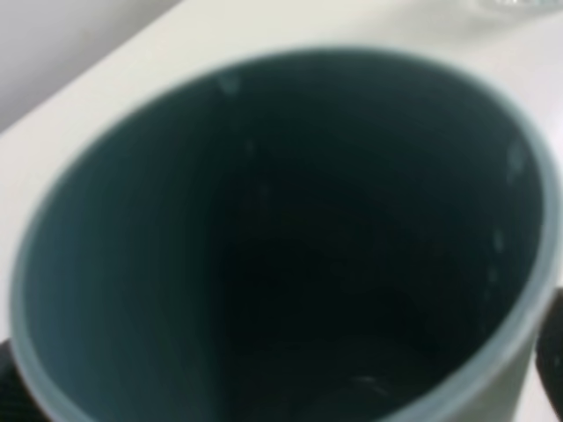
- Give me the direct distance from the point at (6, 178) to the point at (20, 372). [metres]
- 0.282 m
- Estimate depth: the point at (1, 218). [metres]
- 0.308 m
- What's the depth of the point at (6, 178) in this frame, in metres?
- 0.334 m
